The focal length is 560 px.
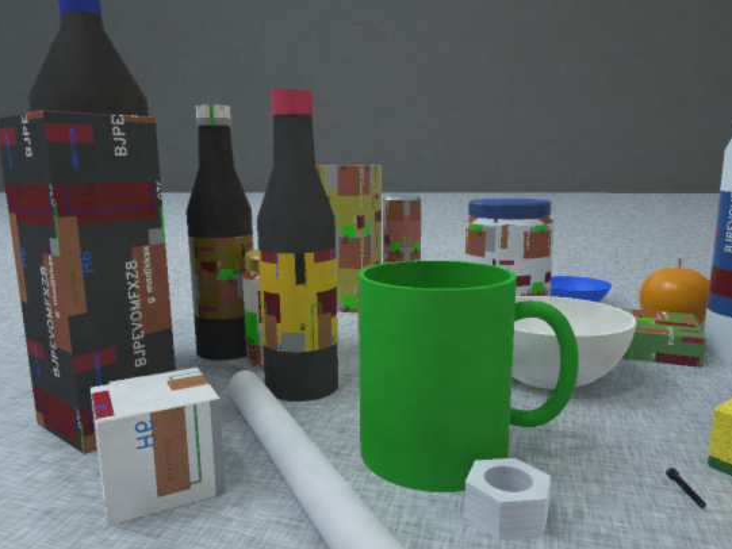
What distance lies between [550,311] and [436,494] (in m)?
0.120

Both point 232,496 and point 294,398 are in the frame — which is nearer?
point 232,496

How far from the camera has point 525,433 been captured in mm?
378

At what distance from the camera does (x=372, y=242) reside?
28.22 inches

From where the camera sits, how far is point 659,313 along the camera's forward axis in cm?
57.3

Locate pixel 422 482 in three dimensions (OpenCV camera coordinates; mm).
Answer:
(31, 115, 311)

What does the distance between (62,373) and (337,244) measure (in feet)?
1.232

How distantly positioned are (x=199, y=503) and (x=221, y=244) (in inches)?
10.06

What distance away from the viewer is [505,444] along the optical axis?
0.328 metres

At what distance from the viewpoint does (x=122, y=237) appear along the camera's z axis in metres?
0.355

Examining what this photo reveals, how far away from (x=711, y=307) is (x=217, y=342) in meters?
0.459

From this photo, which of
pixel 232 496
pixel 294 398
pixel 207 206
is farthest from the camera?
pixel 207 206

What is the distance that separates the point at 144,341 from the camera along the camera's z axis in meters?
0.375

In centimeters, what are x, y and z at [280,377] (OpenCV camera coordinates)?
(-6.6, 7.9, 43.0)

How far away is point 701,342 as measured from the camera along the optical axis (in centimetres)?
49.3

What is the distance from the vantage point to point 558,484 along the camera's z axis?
1.043 feet

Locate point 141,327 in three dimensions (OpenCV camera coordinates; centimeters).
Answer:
(-15.1, 3.6, 37.3)

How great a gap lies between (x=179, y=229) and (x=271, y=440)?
1.414 meters

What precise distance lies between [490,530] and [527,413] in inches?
3.30

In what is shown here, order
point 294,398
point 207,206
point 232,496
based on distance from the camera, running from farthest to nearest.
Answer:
point 207,206 → point 294,398 → point 232,496

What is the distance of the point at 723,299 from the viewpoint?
1.684ft
